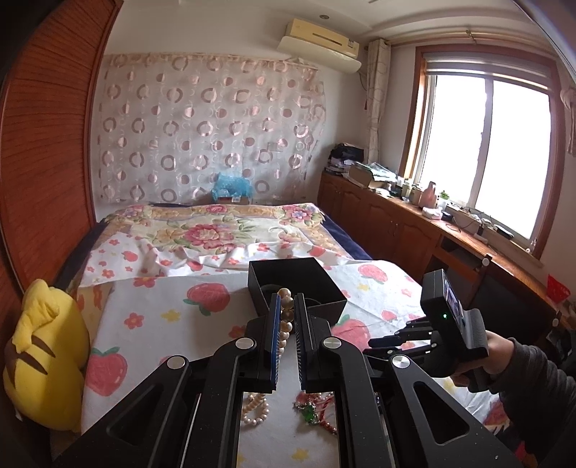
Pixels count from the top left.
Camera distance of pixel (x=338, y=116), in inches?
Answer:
82.6 in
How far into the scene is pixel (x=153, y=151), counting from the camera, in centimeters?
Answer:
161.0 cm
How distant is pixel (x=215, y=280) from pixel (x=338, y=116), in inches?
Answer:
92.6 in
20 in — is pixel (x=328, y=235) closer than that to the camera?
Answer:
no
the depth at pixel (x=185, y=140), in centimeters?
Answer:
169.3 cm
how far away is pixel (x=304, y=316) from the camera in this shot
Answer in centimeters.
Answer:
9.9 cm
